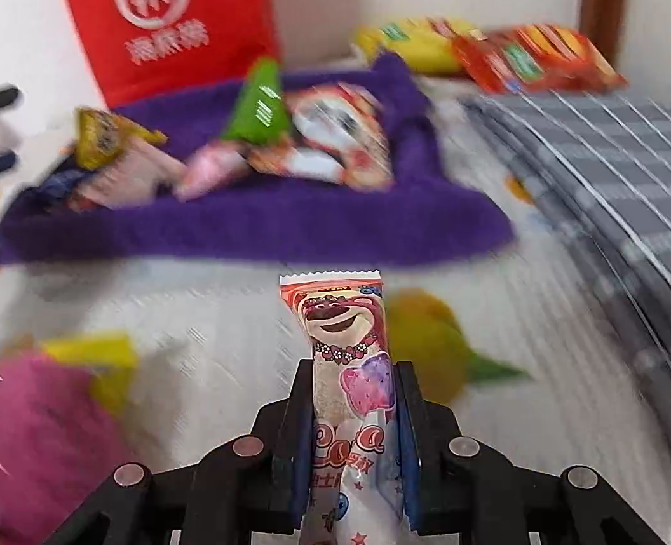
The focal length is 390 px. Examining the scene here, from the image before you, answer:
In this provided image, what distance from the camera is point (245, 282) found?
0.677 feet

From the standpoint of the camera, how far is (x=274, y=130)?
0.246 metres

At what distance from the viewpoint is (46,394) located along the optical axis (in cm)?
11.1

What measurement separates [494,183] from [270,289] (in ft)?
0.519

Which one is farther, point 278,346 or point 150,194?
point 150,194

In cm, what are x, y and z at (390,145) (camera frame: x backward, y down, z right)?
(-22.3, -7.6, 3.2)

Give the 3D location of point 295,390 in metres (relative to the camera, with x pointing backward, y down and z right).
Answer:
(-0.098, 0.031, -0.010)

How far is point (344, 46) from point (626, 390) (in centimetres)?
52.2

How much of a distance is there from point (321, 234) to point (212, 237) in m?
0.063

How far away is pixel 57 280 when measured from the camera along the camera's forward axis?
233 millimetres

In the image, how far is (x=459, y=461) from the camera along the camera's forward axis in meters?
0.070

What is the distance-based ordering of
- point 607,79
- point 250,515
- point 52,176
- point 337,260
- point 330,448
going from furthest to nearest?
point 607,79 → point 52,176 → point 337,260 → point 330,448 → point 250,515

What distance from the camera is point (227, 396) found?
0.160 m

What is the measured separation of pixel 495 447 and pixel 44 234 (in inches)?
12.07

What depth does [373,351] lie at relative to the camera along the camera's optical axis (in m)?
0.105

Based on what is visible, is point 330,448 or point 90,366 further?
point 90,366

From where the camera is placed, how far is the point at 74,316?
0.205 metres

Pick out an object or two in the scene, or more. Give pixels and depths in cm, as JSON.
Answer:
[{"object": "purple towel", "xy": [253, 228], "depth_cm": 20.1}, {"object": "bear-print candy packet", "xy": [345, 411], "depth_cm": 9.5}]
